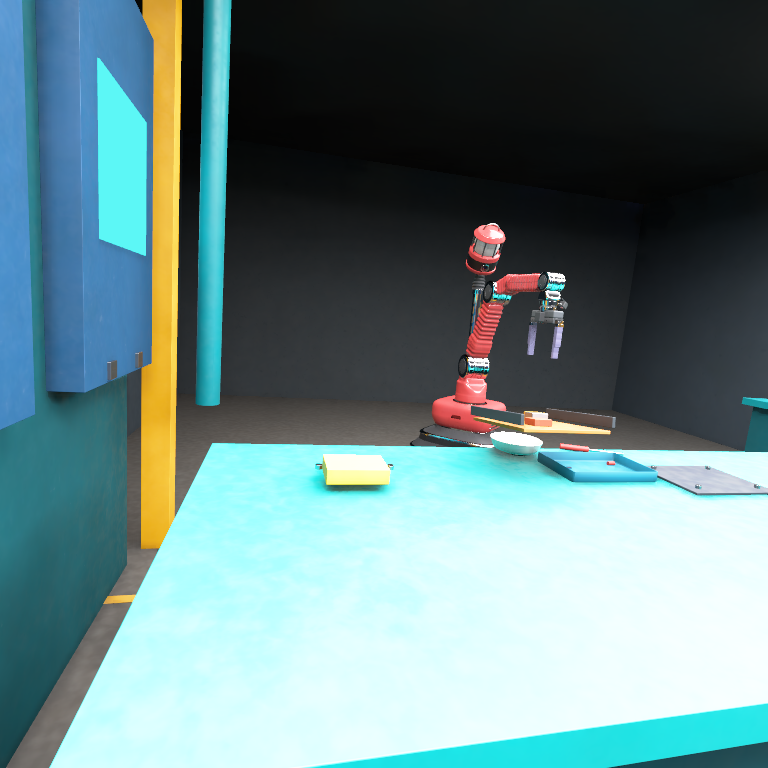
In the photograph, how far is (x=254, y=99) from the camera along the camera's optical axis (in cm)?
458.5

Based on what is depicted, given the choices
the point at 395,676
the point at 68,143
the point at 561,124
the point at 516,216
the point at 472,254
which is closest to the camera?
the point at 395,676

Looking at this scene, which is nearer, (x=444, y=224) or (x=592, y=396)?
(x=444, y=224)

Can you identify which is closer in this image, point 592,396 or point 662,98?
point 662,98

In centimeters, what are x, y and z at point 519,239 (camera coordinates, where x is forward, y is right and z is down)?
(677.6, 199.0, -212.2)

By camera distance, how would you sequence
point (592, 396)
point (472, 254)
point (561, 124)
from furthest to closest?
point (592, 396), point (561, 124), point (472, 254)

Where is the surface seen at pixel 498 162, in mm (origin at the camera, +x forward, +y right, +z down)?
(5805, 1441, -2787)

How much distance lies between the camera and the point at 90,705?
1.642 feet

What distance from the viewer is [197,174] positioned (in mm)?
5733

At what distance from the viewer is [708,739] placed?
1.869 feet

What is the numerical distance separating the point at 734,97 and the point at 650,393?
405.4 cm

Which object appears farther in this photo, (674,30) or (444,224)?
(444,224)

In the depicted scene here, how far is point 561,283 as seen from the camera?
1.729 m

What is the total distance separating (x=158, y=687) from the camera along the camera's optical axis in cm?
53.1

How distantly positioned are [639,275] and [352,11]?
5.850 metres

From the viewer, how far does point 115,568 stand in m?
1.987

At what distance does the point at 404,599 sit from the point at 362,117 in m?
5.129

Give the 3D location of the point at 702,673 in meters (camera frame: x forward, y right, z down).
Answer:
(0.624, 0.431, 0.392)

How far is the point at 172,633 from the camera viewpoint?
618 mm

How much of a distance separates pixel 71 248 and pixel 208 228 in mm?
657

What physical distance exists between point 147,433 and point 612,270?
712.8cm

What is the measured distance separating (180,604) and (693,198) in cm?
770.8

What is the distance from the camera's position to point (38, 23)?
1177mm
